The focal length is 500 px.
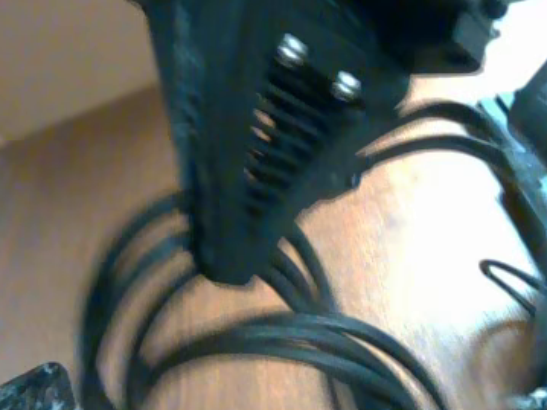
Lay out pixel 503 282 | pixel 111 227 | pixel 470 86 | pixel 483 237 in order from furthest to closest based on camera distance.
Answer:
pixel 111 227 > pixel 470 86 > pixel 483 237 > pixel 503 282

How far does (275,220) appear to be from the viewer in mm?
135

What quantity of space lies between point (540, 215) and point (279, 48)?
352 mm

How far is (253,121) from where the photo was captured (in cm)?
12.2

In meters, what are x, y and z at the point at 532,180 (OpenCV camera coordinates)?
(0.223, -0.021, 0.408)

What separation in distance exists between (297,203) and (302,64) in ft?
0.12

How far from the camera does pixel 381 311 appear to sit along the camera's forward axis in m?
0.41

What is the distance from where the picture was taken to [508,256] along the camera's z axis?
0.39 meters

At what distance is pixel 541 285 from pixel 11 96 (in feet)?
2.82

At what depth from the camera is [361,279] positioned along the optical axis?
434 mm

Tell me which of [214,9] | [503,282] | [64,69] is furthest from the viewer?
[64,69]

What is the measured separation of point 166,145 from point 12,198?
259 millimetres

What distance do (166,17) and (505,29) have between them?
59.0 centimetres

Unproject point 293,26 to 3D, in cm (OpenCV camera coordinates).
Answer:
(0.5, -4.1, 11.6)

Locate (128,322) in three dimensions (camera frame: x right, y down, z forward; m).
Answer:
(-0.143, 0.117, 0.504)

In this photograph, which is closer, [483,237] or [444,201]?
[483,237]

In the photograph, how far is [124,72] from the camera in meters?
0.85

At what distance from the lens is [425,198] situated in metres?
0.47

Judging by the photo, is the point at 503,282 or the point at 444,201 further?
the point at 444,201

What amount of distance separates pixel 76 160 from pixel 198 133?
0.71 metres

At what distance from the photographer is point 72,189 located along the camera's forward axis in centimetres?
72.6

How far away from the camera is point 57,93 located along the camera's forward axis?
2.867 feet

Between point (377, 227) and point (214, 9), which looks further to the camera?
point (377, 227)
